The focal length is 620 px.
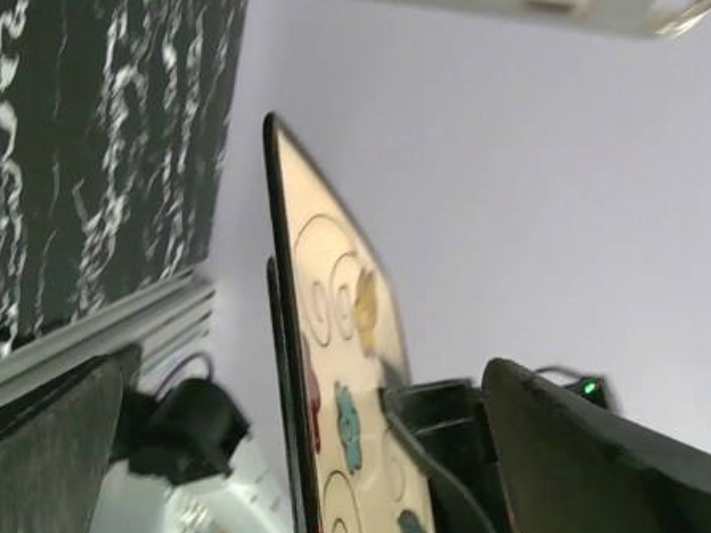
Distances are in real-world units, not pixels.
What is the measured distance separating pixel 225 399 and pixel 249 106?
386 mm

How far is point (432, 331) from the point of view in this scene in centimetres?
79.1

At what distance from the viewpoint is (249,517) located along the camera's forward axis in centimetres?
52.8

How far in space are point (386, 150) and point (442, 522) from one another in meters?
0.491

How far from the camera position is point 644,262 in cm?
73.1

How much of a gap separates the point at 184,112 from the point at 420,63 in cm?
27.9

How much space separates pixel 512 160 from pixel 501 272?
0.132 meters

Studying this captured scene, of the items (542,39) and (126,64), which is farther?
(542,39)

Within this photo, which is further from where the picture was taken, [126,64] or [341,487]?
[126,64]

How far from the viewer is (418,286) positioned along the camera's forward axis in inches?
30.83

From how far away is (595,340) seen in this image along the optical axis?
0.759m

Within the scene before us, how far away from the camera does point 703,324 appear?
735 millimetres

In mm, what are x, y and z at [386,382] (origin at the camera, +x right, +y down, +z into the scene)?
(16, 60, 323)

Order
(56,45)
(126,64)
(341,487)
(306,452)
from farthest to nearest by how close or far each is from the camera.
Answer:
1. (126,64)
2. (56,45)
3. (341,487)
4. (306,452)

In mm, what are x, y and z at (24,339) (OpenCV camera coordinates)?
(-253, 55, 456)

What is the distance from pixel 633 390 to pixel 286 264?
67.5cm

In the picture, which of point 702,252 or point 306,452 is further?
point 702,252

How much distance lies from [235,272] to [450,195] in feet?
0.973

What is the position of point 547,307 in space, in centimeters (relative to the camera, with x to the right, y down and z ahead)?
(22.9, 4.9, 76.0)

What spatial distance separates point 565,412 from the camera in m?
0.106

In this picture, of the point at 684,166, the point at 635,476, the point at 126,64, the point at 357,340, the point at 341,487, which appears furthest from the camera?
the point at 684,166

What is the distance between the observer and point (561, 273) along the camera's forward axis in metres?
0.750

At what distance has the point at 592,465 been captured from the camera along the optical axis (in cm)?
9.5
